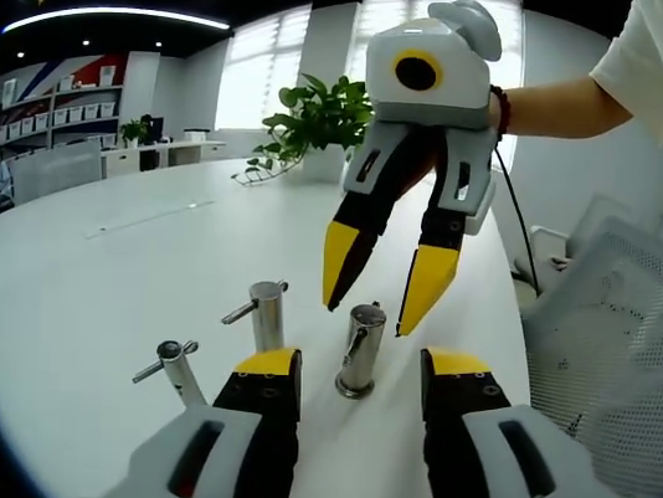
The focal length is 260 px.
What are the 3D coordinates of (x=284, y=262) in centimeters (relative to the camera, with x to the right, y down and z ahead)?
(-5.6, 1.7, 31.5)

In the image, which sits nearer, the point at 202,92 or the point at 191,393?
the point at 191,393

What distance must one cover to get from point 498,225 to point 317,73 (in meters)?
2.428

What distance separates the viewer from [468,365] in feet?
0.280

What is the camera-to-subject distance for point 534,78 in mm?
1362

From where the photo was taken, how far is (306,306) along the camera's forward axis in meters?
0.241

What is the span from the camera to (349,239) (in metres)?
0.144

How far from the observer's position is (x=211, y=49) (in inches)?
131.14

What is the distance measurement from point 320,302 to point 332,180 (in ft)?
2.127

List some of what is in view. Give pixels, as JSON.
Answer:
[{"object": "mesh chair", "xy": [636, 344]}]

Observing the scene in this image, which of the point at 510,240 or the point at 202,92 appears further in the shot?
the point at 202,92

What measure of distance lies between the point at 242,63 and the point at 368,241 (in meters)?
4.251

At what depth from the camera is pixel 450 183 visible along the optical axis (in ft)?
0.428

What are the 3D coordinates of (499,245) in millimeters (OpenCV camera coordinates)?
(344, -4, 462)

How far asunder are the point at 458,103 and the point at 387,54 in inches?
1.86

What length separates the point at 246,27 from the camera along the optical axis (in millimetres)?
2874

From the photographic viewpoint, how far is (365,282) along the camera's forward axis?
291mm

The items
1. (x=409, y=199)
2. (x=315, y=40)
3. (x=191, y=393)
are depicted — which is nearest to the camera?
(x=191, y=393)
